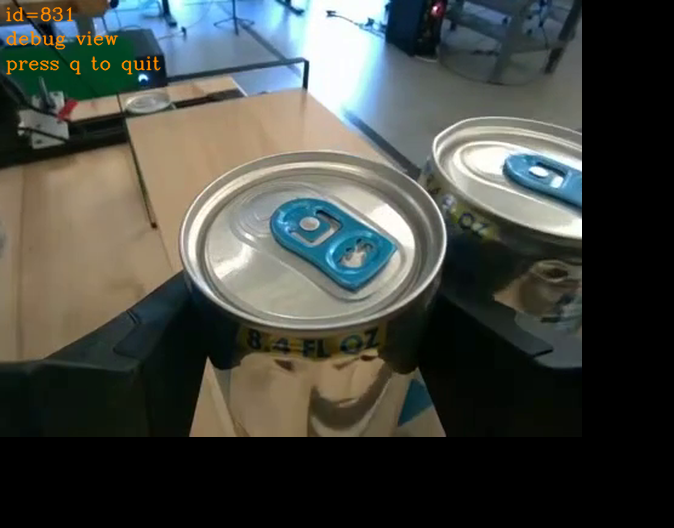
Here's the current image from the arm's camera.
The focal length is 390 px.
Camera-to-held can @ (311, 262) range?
Roughly 0.08 m

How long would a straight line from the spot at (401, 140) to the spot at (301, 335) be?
Roughly 2.34 m

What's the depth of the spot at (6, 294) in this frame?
Roughly 0.40 m

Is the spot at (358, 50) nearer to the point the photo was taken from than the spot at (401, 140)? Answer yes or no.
No

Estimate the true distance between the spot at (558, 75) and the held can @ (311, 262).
Roughly 3.75 m

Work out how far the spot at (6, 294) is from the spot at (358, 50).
Roughly 3.43 m

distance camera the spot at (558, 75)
Roughly 3.03 m

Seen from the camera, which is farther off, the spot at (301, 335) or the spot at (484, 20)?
The spot at (484, 20)

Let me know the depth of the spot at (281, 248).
Roughly 0.08 m

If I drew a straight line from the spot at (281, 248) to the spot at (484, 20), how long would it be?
Roughly 3.88 m

